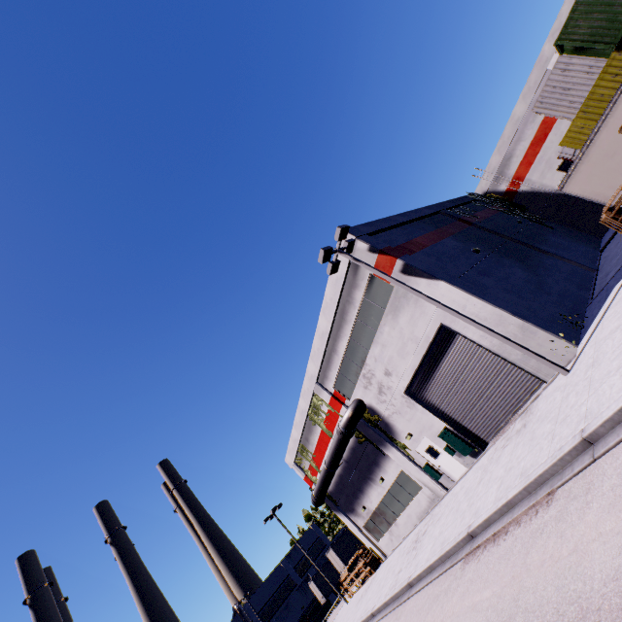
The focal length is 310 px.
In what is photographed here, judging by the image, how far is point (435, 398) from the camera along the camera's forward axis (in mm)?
16375

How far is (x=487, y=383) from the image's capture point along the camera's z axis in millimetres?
14234

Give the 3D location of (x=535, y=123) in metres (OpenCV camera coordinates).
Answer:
(18.98, -15.78, 26.23)

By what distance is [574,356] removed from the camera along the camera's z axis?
36.7ft

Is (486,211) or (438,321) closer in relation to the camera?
(438,321)

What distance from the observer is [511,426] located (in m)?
12.7

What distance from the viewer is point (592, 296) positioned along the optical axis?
49.0 ft

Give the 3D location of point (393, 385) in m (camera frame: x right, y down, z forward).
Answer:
(4.66, 4.22, 17.64)

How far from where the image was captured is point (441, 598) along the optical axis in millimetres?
8766

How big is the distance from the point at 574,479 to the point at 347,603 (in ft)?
99.9

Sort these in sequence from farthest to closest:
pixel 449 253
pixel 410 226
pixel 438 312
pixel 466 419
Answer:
1. pixel 410 226
2. pixel 449 253
3. pixel 466 419
4. pixel 438 312

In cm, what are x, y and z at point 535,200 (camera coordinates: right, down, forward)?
(2023, -992, 2797)

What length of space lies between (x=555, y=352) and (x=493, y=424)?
196 inches

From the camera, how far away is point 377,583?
62.2 feet

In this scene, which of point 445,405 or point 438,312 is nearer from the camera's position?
point 438,312

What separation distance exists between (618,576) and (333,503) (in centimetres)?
2591

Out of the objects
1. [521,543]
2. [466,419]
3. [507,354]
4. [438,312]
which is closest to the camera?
[521,543]

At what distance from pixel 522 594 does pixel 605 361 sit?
5741mm

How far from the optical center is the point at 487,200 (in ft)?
93.4

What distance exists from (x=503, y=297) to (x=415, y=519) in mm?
15705

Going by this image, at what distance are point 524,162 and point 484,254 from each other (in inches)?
656

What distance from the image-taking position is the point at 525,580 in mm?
5602

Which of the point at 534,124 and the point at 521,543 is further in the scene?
the point at 534,124
